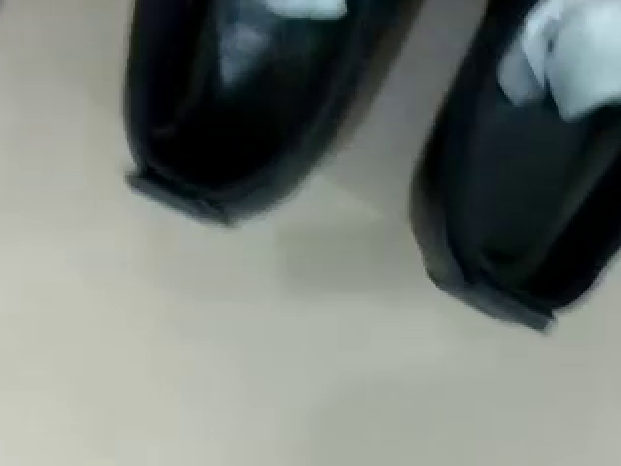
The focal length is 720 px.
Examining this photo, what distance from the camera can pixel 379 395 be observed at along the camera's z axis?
31.1 centimetres

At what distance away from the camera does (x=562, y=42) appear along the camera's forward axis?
0.647ft

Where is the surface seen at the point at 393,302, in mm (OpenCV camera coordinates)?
(35, 29, 298)

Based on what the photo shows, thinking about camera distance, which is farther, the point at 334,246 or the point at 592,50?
the point at 334,246

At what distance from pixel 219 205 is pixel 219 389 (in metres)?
0.150

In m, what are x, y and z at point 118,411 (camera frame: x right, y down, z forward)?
(-0.094, 0.085, 0.333)

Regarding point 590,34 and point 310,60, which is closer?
point 590,34

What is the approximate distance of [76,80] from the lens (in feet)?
0.951

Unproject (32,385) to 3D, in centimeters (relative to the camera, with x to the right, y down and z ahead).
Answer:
(-14.0, 7.4, 33.7)

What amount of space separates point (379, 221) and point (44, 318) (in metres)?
0.164

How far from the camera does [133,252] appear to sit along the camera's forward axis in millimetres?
308

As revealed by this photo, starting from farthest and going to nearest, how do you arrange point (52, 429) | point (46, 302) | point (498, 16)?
point (52, 429)
point (46, 302)
point (498, 16)

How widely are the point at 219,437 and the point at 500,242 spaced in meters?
0.189

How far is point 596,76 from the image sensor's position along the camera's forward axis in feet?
0.667

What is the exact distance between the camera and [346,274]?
0.976 ft

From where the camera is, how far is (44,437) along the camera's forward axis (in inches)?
13.57

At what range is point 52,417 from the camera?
0.340 meters

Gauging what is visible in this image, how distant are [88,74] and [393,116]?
127 millimetres

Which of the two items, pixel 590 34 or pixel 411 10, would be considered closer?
pixel 590 34

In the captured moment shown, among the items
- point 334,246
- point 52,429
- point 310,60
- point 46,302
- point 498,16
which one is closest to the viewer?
point 498,16

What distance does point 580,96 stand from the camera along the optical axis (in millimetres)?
208

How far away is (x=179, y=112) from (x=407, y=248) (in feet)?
0.387

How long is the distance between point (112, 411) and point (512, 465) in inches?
7.60
